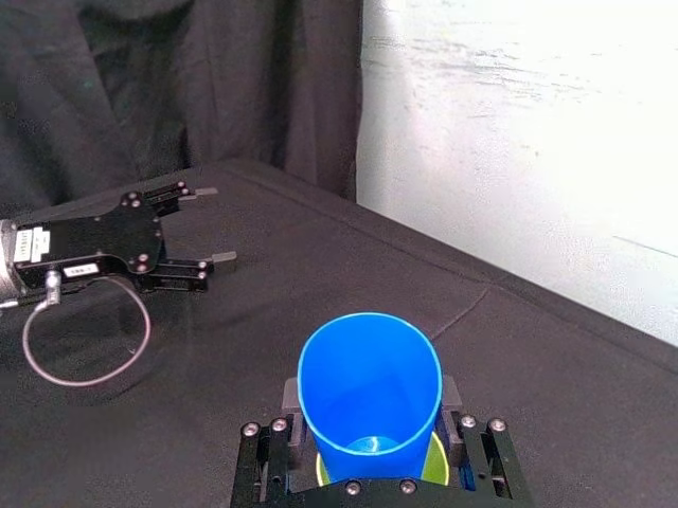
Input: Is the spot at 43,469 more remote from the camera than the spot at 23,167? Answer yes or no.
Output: no
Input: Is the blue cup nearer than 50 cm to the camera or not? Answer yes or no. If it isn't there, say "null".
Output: yes
